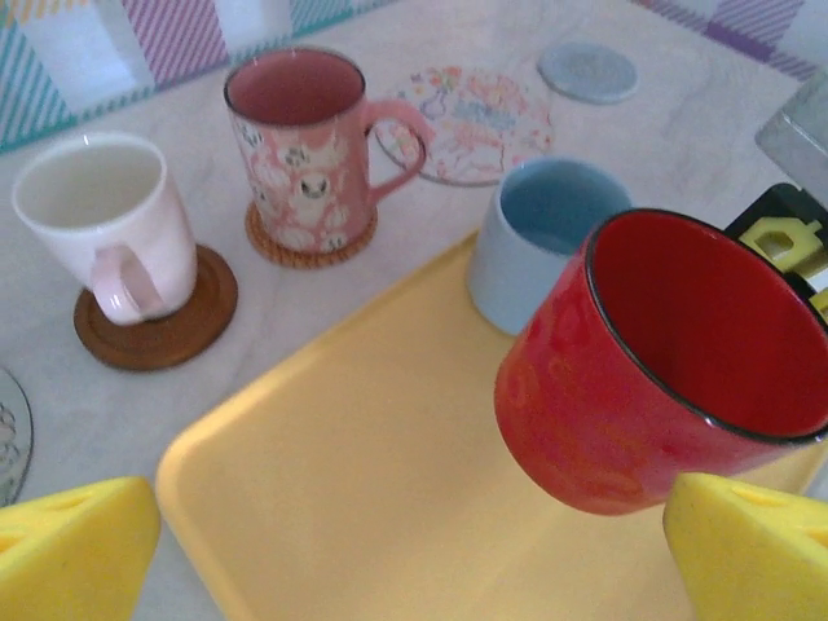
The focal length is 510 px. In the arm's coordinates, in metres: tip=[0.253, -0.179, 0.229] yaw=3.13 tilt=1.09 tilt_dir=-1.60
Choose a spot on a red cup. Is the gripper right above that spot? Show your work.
Red cup: pixel (670, 356)
Spot straight below the gripper: (396, 619)
Error right in the image: about 0.118 m
Error up in the image: about 0.087 m
Image right, in the arm's axes = (cos(yaw), sin(yaw)) = (cos(3.13), sin(3.13)) = (-1.000, 0.012)
Image up, in the arm's axes = (-sin(yaw), cos(yaw)) = (-0.012, -1.000)
Move = error right * image right + error up * image up = 0.118 * (-1.000, 0.012) + 0.087 * (-0.012, -1.000) = (-0.119, -0.086) m
Goal = tip + move = (0.253, -0.179) + (-0.119, -0.086) = (0.134, -0.265) m
Distance to move = sqrt((-0.119)^2 + (-0.086)^2) = 0.147 m
Lined up (within 0.02 m)? 0.147 >= 0.02, so no
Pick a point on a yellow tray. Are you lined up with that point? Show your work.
Yellow tray: pixel (352, 490)
Spot straight below the gripper: (396, 619)
Error right in the image: about -0.026 m
Error up in the image: about 0.066 m
Image right, in the arm's axes = (cos(yaw), sin(yaw)) = (cos(3.13), sin(3.13)) = (-1.000, 0.012)
Image up, in the arm's axes = (-sin(yaw), cos(yaw)) = (-0.012, -1.000)
Move = error right * image right + error up * image up = -0.026 * (-1.000, 0.012) + 0.066 * (-0.012, -1.000) = (0.025, -0.066) m
Goal = tip + move = (0.253, -0.179) + (0.025, -0.066) = (0.278, -0.245) m
Distance to move = sqrt(0.025^2 + (-0.066)^2) = 0.071 m
Lined up (within 0.02 m)? 0.071 >= 0.02, so no
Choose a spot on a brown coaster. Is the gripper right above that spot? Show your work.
Brown coaster: pixel (159, 343)
Spot straight below the gripper: (396, 619)
Error right in the image: about -0.160 m
Error up in the image: about 0.159 m
Image right, in the arm's axes = (cos(yaw), sin(yaw)) = (cos(3.13), sin(3.13)) = (-1.000, 0.012)
Image up, in the arm's axes = (-sin(yaw), cos(yaw)) = (-0.012, -1.000)
Move = error right * image right + error up * image up = -0.160 * (-1.000, 0.012) + 0.159 * (-0.012, -1.000) = (0.158, -0.161) m
Goal = tip + move = (0.253, -0.179) + (0.158, -0.161) = (0.411, -0.340) m
Distance to move = sqrt(0.158^2 + (-0.161)^2) = 0.226 m
Lined up (within 0.02 m)? 0.226 >= 0.02, so no
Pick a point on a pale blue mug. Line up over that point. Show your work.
Pale blue mug: pixel (550, 201)
Spot straight below the gripper: (396, 619)
Error right in the image: about 0.110 m
Error up in the image: about 0.254 m
Image right, in the arm's axes = (cos(yaw), sin(yaw)) = (cos(3.13), sin(3.13)) = (-1.000, 0.012)
Image up, in the arm's axes = (-sin(yaw), cos(yaw)) = (-0.012, -1.000)
Move = error right * image right + error up * image up = 0.110 * (-1.000, 0.012) + 0.254 * (-0.012, -1.000) = (-0.113, -0.253) m
Goal = tip + move = (0.253, -0.179) + (-0.113, -0.253) = (0.140, -0.432) m
Distance to move = sqrt((-0.113)^2 + (-0.253)^2) = 0.277 m
Lined up to begin with (within 0.02 m)? 0.277 >= 0.02, so no
